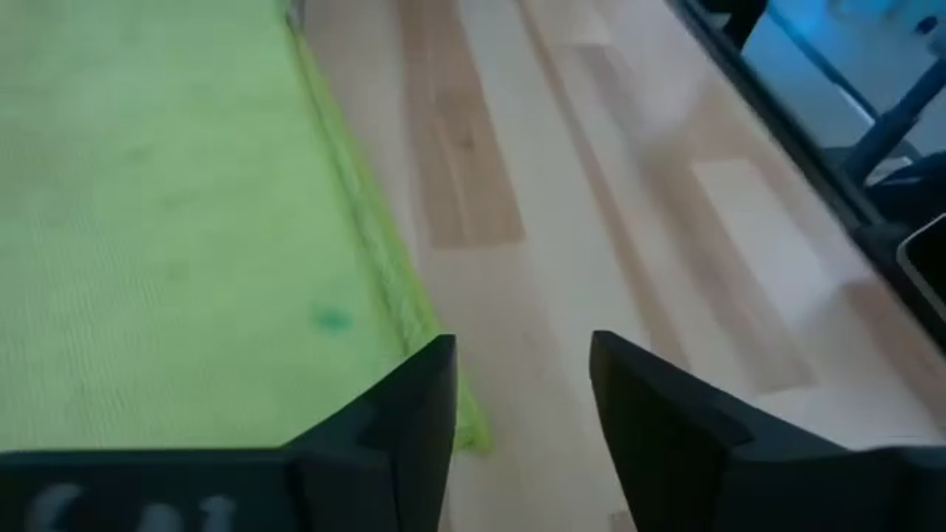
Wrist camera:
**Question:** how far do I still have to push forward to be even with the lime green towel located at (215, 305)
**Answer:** 5.2 centimetres

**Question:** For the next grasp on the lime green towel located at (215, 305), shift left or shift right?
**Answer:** Left

